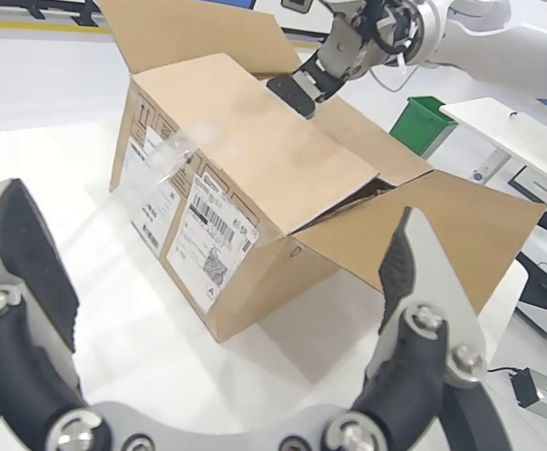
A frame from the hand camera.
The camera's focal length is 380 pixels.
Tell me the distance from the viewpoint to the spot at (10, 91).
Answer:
4.7 ft
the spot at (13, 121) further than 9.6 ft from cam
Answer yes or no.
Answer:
no
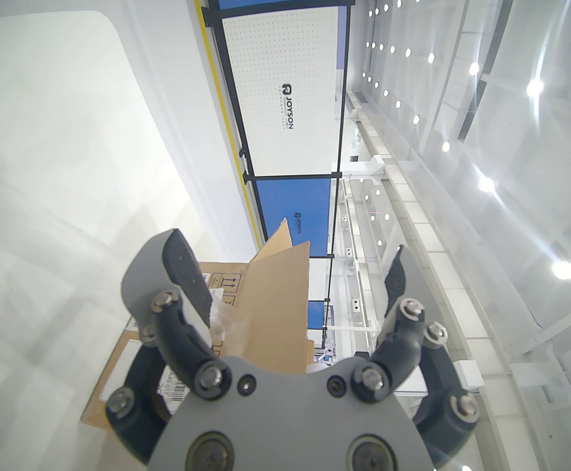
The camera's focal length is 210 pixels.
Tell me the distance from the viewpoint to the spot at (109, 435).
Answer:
0.9 ft
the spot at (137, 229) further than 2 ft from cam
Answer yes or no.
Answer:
no
